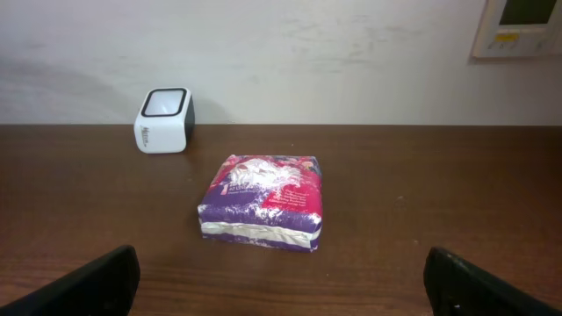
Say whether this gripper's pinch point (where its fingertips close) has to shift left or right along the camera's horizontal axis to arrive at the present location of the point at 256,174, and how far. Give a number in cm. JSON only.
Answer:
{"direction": "left", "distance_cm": 2.4}

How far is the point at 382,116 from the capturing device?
61.1 cm

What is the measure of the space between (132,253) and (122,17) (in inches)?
23.66

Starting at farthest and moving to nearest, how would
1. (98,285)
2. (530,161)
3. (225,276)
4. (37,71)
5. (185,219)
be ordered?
(37,71) > (530,161) > (185,219) > (225,276) > (98,285)

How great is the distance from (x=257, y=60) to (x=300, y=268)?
418 millimetres

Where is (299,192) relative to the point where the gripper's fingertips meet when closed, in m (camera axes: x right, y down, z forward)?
(0.023, 0.004, 0.216)

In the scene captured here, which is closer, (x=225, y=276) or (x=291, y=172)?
(x=225, y=276)

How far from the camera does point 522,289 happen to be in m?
0.268

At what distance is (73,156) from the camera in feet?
1.719

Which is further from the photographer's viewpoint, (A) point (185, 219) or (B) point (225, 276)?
(A) point (185, 219)

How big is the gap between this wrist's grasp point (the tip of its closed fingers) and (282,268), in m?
0.218

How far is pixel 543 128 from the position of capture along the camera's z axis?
1.933 ft

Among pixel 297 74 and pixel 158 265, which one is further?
pixel 297 74

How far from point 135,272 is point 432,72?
2.028 feet

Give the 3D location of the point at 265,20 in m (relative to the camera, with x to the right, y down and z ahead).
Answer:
(-0.024, -0.256, 0.533)

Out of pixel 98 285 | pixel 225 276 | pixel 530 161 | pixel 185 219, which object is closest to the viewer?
pixel 98 285

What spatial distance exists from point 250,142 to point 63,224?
12.43 inches

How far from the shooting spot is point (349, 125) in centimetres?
62.5

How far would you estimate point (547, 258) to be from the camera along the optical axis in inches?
11.79

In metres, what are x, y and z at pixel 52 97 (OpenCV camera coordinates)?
(-0.512, -0.134, 0.638)

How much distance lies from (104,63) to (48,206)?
0.333 m

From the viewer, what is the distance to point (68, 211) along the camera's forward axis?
38.6 cm

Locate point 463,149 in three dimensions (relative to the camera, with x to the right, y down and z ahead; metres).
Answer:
(0.337, -0.013, 0.515)

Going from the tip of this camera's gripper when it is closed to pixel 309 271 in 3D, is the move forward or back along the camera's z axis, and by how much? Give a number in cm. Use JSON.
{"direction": "forward", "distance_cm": 19.8}

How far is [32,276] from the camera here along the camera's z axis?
0.963 feet

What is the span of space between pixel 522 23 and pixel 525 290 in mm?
471

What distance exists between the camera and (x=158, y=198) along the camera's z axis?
0.405 meters
